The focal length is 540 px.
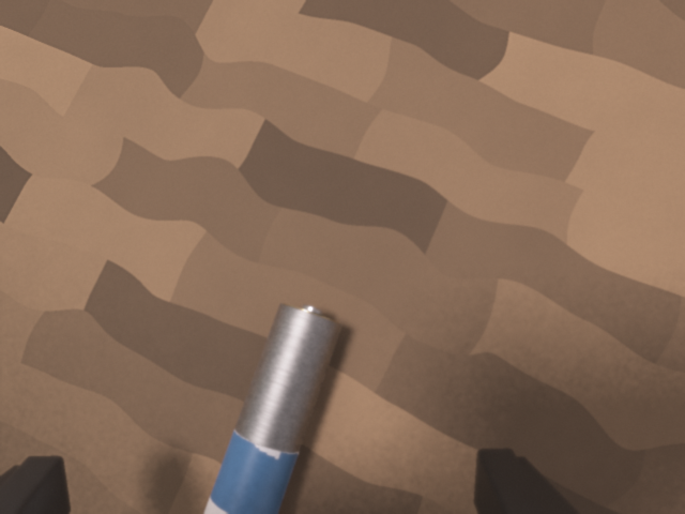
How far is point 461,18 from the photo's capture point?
0.433ft

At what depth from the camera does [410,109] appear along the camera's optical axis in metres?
0.129

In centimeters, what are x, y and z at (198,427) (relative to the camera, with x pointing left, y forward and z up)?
(3.3, 12.2, -3.9)

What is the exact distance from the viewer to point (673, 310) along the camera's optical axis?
0.371ft

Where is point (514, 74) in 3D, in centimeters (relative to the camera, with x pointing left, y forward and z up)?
(-4.1, 12.7, 4.3)

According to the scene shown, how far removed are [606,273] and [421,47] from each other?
0.069m

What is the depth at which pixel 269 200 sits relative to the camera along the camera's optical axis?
0.130m

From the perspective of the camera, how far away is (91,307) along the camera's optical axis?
13.1 cm

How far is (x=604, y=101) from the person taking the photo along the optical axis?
12.3cm

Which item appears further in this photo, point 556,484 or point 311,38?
point 311,38

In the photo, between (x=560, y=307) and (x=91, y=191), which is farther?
(x=91, y=191)

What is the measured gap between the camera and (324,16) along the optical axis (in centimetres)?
13.7

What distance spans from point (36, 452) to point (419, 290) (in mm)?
97

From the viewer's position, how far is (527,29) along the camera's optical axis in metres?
0.129

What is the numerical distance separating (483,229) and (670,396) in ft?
0.167

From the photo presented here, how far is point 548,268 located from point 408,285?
0.031 meters
